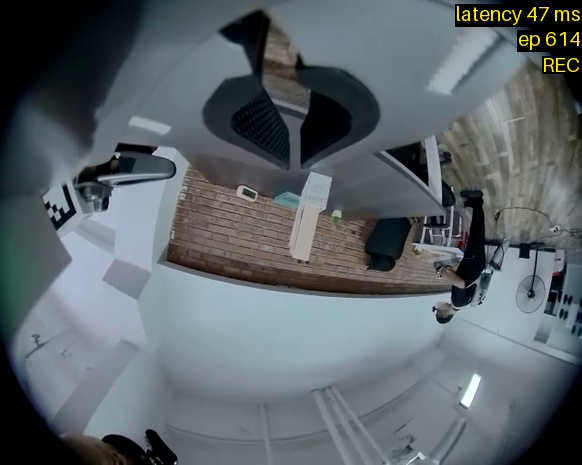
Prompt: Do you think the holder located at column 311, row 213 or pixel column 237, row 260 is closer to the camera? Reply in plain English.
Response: The holder located at column 311, row 213 is nearer.

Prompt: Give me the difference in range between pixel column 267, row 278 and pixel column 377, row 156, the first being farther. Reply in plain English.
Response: 0.781 meters behind.

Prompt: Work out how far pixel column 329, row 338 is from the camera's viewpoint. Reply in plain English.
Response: 1.107 meters.

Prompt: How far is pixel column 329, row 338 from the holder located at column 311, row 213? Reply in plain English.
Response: About 1.272 meters.

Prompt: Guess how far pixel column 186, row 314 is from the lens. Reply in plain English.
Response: Estimated at 0.814 meters.

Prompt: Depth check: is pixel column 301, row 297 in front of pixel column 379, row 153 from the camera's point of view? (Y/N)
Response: N

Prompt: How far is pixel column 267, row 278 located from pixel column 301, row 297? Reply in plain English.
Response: Close to 0.310 meters.

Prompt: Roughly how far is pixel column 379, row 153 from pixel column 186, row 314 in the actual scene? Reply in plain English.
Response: 1.440 meters or so.

